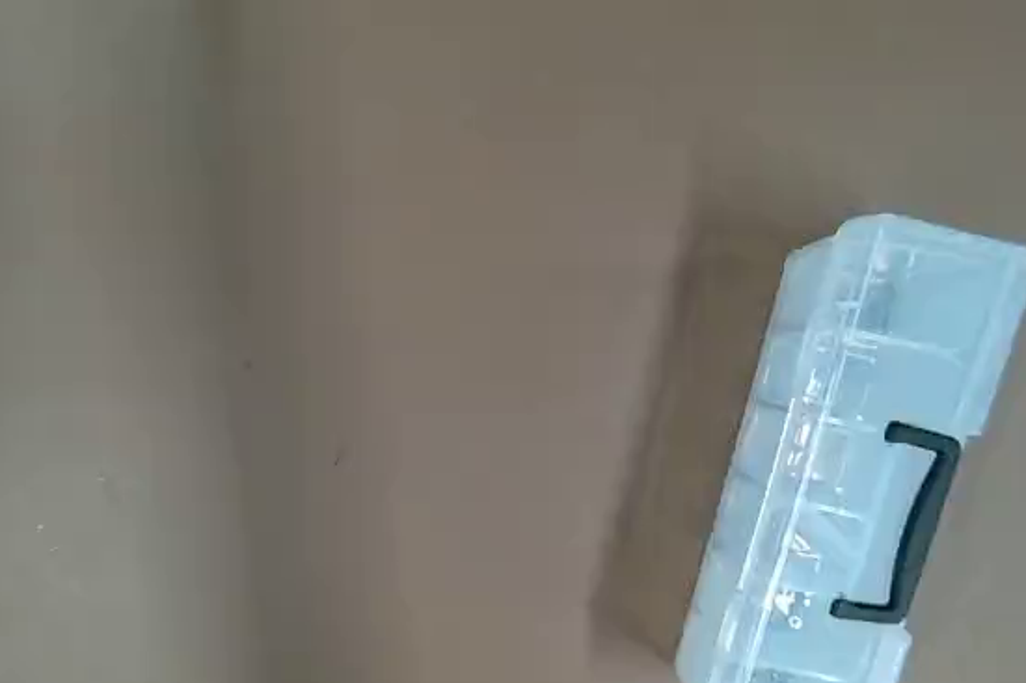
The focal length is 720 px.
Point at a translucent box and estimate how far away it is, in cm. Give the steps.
Pixel: (850, 501)
Endpoints: (729, 467), (936, 529)
Apparent size = sqrt((936 - 729)**2 + (529 - 467)**2) = 216 px
Physical size ~ 14.2 cm
Depth = focal length * physical size / apparent size = 720 * 14.2 / 216 = 47.3 cm
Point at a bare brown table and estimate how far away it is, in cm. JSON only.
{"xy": [332, 369], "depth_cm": 56.1}
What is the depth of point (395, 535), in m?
0.579
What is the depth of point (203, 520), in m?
0.585
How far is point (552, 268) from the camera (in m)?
0.540
